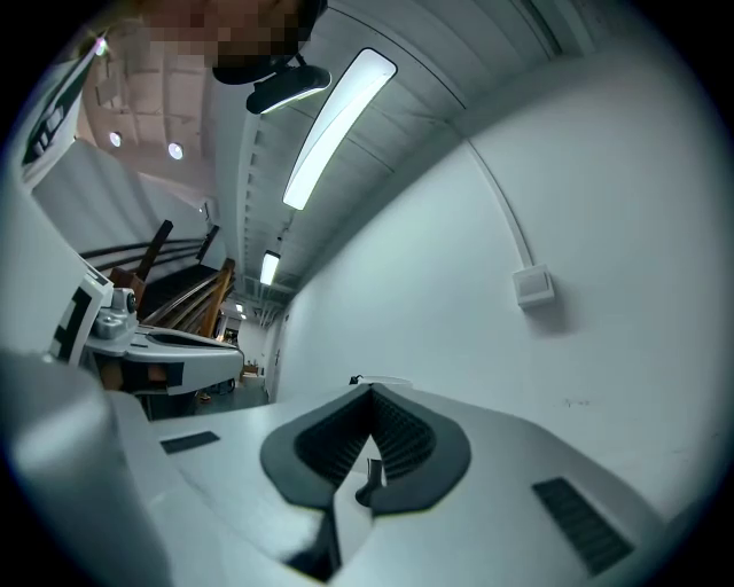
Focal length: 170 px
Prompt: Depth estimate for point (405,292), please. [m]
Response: approximately 0.693 metres

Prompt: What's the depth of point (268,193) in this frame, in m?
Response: approximately 1.417 metres

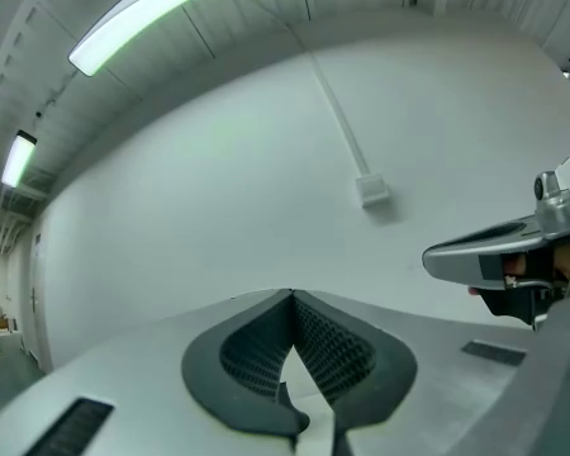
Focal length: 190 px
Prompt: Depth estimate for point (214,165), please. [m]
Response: approximately 0.741 metres

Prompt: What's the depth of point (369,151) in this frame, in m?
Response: approximately 0.579 metres

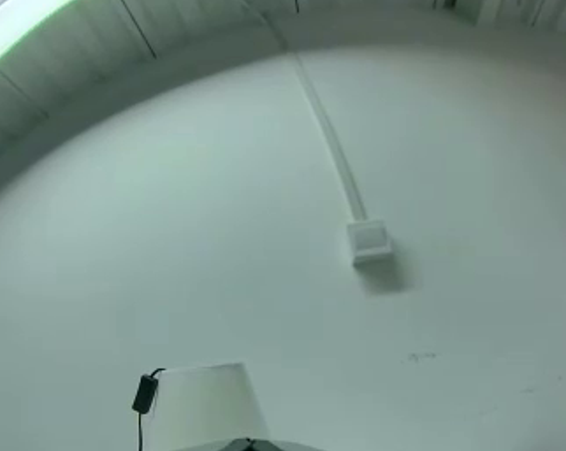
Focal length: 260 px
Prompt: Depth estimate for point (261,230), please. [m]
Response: approximately 0.650 metres

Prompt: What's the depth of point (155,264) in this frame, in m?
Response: approximately 0.646 metres

